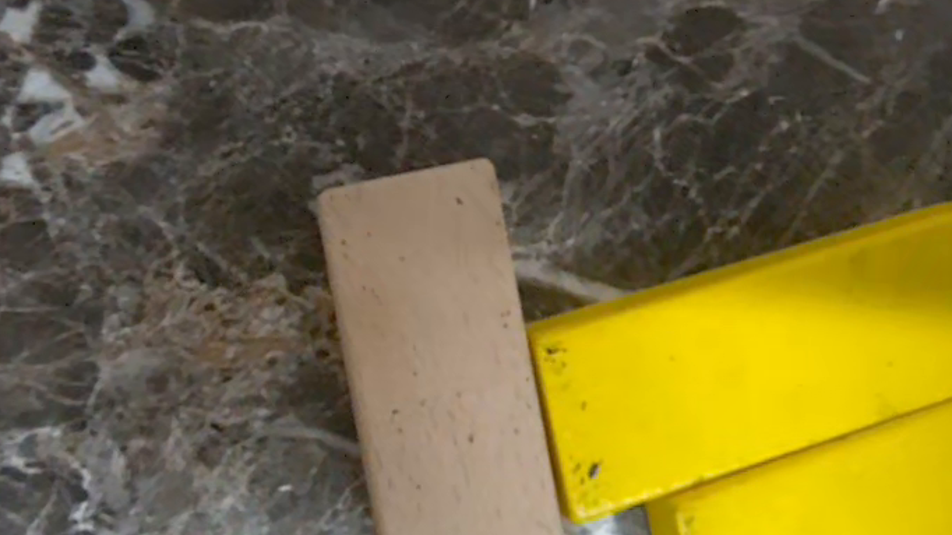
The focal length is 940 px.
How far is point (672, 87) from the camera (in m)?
0.176
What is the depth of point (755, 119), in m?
0.179
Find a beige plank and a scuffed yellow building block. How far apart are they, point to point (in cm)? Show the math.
Beige plank: at (465, 502), depth ≈ 14.9 cm
Scuffed yellow building block: at (707, 373), depth ≈ 15.7 cm
Difference in the image plane ≈ 4.4 cm
Depth difference = 15.7 − 14.9 = 0.8 cm
Straight-line distance = √(difference in the image plane² + depth difference²) = √(4.4² + 0.8²) = 4.5 cm
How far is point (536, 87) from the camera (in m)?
0.171
